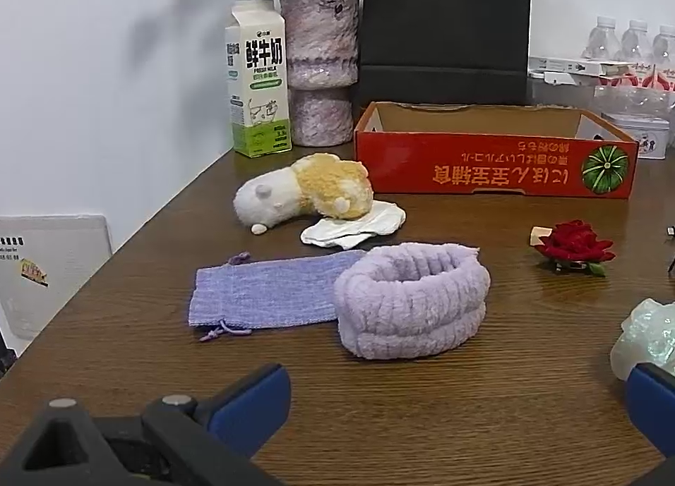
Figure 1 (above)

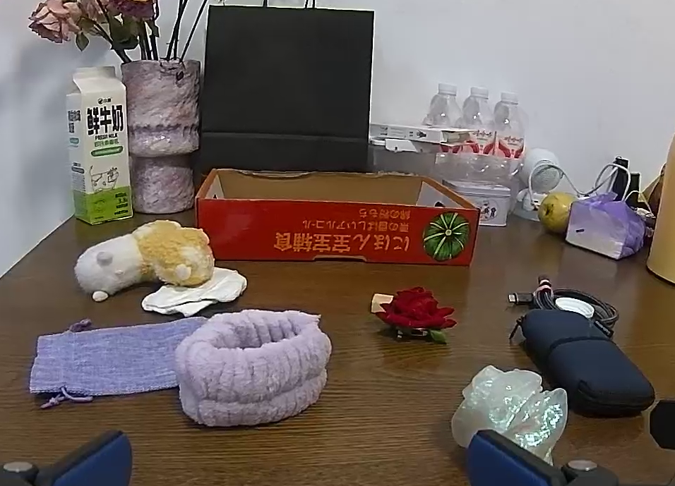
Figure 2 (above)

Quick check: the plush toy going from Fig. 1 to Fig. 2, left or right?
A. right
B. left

B

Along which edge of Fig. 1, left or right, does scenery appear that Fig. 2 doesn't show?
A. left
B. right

A

